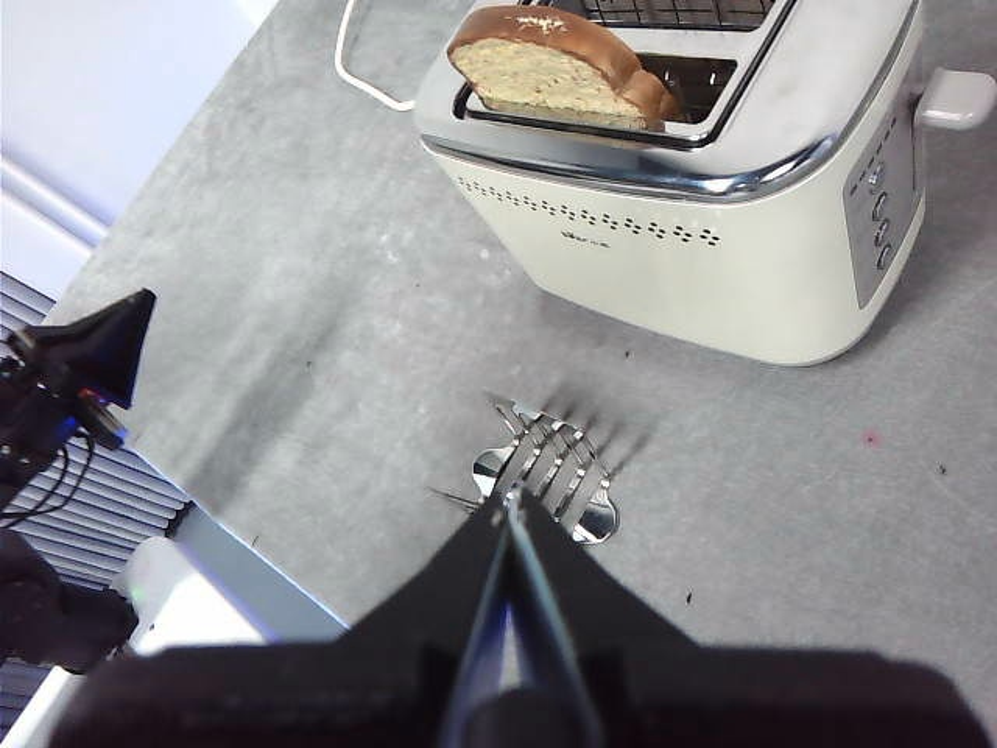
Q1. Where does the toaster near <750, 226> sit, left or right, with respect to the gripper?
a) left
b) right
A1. b

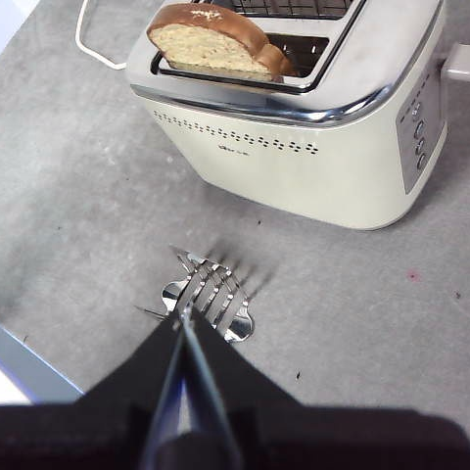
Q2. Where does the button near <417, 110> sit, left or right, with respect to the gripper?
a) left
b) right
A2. b

